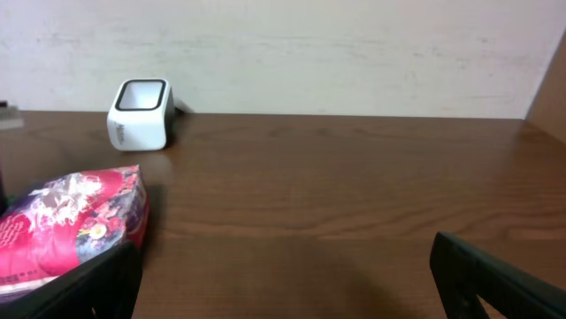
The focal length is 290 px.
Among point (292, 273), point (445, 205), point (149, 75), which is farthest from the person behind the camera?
point (149, 75)

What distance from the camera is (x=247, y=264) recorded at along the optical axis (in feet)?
0.924

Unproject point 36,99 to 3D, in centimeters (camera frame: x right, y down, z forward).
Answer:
(-49.6, -11.9, 57.8)

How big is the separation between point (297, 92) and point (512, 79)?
0.429 meters

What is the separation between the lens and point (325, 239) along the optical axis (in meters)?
0.310

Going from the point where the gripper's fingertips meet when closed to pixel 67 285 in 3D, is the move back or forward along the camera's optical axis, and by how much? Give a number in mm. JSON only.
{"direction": "back", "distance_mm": 28}

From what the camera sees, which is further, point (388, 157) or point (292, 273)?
point (388, 157)

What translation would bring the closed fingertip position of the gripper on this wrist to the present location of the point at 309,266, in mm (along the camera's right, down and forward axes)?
(28, 71, 186)

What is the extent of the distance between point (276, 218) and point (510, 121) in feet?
1.862

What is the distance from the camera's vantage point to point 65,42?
0.522m

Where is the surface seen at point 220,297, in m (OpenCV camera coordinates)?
(-0.053, 0.122, 0.252)

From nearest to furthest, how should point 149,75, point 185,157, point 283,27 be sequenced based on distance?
point 185,157 → point 283,27 → point 149,75

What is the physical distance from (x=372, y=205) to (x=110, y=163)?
0.381 m

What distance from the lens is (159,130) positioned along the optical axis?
444mm

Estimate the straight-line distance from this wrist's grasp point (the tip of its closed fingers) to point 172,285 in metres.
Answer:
0.210

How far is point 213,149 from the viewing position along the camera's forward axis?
1.546 ft

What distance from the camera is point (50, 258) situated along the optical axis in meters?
0.235

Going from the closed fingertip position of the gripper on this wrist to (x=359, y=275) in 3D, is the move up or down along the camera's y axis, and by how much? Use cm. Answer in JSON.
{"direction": "down", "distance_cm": 7.6}

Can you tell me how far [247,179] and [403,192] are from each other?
0.698 ft

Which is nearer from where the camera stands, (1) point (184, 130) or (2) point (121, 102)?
(2) point (121, 102)

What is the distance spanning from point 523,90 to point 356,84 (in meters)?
0.344

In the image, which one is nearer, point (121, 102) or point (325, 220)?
point (325, 220)

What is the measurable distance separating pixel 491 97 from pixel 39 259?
2.466 feet

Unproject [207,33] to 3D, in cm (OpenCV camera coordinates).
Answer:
(-13.2, -22.6, 51.6)

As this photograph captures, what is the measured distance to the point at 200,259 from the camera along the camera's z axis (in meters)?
0.286

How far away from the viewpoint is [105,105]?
1.917 feet

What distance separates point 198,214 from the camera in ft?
1.115
